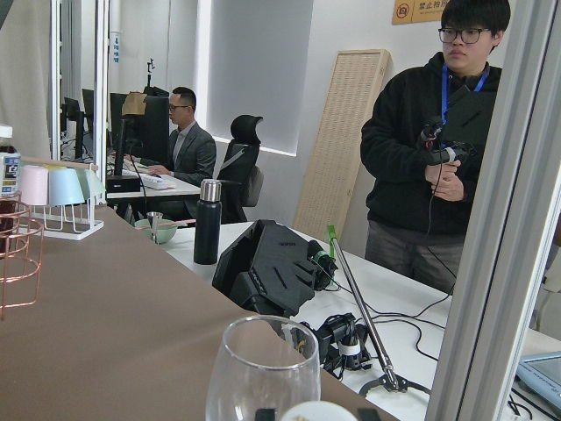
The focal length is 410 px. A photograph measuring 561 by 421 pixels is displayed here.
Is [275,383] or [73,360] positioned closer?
[275,383]

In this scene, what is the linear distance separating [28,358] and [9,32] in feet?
4.902

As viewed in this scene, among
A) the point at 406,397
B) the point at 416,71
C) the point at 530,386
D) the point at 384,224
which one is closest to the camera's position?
the point at 406,397

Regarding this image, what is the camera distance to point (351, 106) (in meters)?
2.759

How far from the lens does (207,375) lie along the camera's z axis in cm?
53.5

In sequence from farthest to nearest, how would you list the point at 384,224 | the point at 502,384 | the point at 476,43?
the point at 384,224 → the point at 476,43 → the point at 502,384

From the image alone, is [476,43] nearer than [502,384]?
No

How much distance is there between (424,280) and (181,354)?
3.214ft

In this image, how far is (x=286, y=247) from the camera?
2.988 feet

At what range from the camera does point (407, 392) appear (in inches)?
27.49

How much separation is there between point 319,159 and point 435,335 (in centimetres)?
208.8

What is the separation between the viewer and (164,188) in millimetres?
2159

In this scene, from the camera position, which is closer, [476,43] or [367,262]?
[476,43]

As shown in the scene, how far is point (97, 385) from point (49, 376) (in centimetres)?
6.3

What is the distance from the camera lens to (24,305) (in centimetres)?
65.2

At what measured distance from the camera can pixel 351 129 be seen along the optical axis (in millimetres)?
2745

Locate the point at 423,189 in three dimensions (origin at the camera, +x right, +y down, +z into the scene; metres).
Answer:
(0.440, -0.062, 1.254)

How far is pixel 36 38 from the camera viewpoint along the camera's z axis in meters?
1.580

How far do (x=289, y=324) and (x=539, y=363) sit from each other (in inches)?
29.45

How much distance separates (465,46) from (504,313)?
3.113 ft

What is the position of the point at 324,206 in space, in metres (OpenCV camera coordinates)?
(0.302, -0.019, 2.838)

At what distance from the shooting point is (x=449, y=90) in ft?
3.921

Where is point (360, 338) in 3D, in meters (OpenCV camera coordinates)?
(0.144, 0.236, 0.736)
